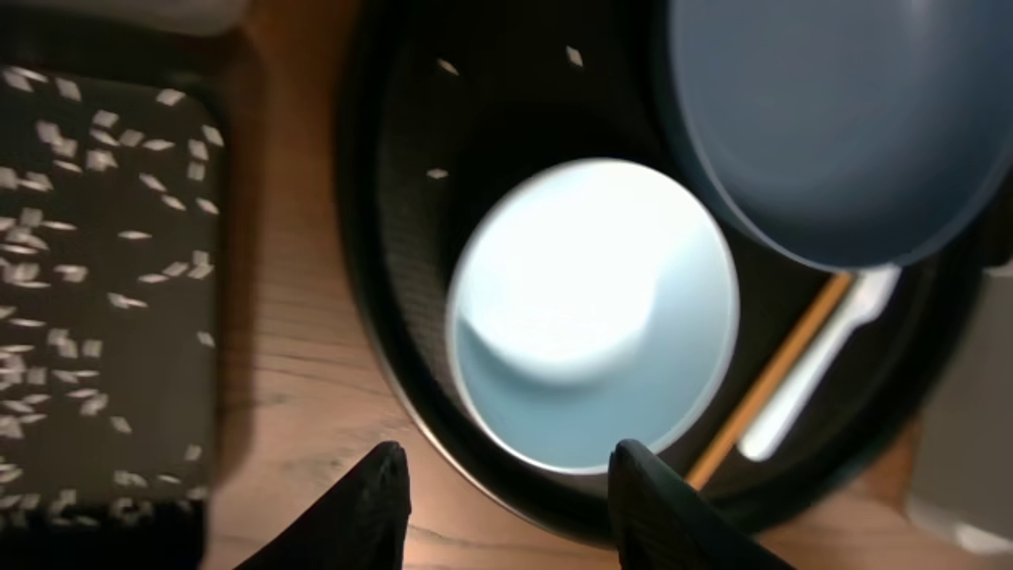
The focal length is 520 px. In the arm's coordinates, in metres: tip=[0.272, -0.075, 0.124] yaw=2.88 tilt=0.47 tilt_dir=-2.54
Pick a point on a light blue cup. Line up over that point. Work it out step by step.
Light blue cup: pixel (592, 306)
Going straight down, the gripper lands at: (411, 332)
Error right in the image ≈ 0.084 m
Error up in the image ≈ 0.009 m
Image right, in the arm's axes = (cos(yaw), sin(yaw)) = (cos(2.88), sin(2.88)) = (-0.966, 0.259)
Image up, in the arm's axes = (-sin(yaw), cos(yaw)) = (-0.259, -0.966)
Move = error right * image right + error up * image up = 0.084 * (-0.966, 0.259) + 0.009 * (-0.259, -0.966) = (-0.083, 0.013) m
Target = tip + move = (0.272, -0.075) + (-0.083, 0.013) = (0.189, -0.062) m
Distance to move = sqrt((-0.083)^2 + 0.013^2) = 0.084 m
Lined up before the move (within 0.02 m)? 0.084 >= 0.02, so no
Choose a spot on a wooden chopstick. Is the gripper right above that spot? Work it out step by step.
Wooden chopstick: pixel (828, 300)
Going straight down, the gripper lands at: (411, 332)
Error right in the image ≈ 0.224 m
Error up in the image ≈ 0.008 m
Image right, in the arm's axes = (cos(yaw), sin(yaw)) = (cos(2.88), sin(2.88)) = (-0.966, 0.259)
Image up, in the arm's axes = (-sin(yaw), cos(yaw)) = (-0.259, -0.966)
Move = error right * image right + error up * image up = 0.224 * (-0.966, 0.259) + 0.008 * (-0.259, -0.966) = (-0.218, 0.050) m
Target = tip + move = (0.272, -0.075) + (-0.218, 0.050) = (0.054, -0.025) m
Distance to move = sqrt((-0.218)^2 + 0.050^2) = 0.224 m
Lined up (within 0.02 m)? 0.224 >= 0.02, so no
